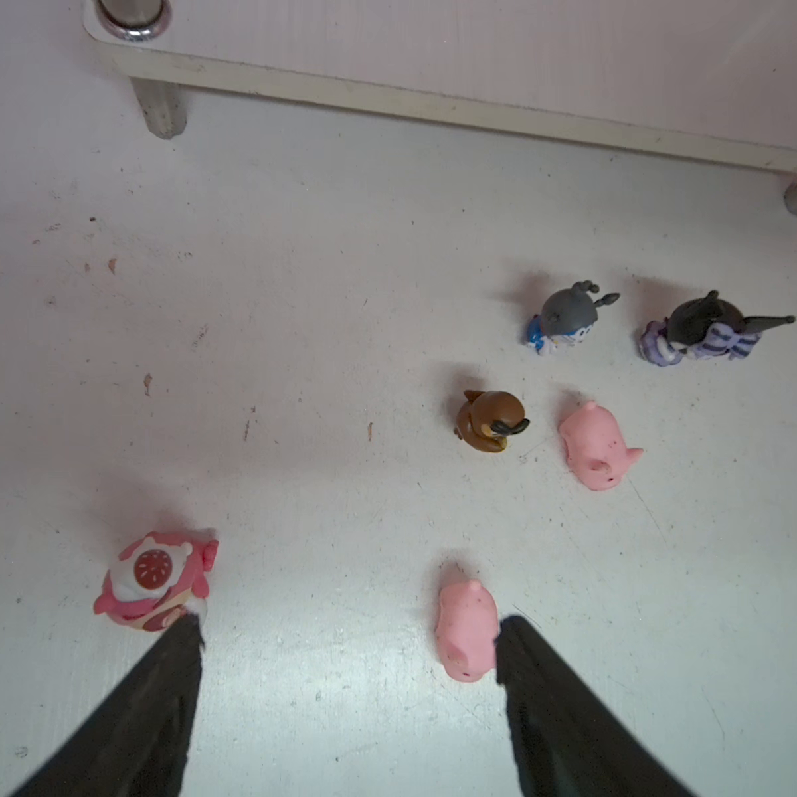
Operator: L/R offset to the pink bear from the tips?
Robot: Left 0.072 metres
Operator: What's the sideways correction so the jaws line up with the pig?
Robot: Right 0.058 metres
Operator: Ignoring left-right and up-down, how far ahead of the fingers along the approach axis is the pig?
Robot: 0.082 metres
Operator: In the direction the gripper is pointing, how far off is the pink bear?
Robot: 0.056 metres
